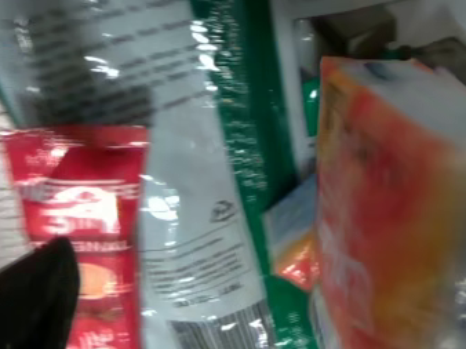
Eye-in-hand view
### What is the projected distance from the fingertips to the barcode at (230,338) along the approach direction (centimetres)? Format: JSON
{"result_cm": 4.4}

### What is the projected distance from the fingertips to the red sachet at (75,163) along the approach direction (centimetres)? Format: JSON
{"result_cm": 2.3}

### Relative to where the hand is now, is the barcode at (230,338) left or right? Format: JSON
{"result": "left"}

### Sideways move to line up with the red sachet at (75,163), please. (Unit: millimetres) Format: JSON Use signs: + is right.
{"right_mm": -50}

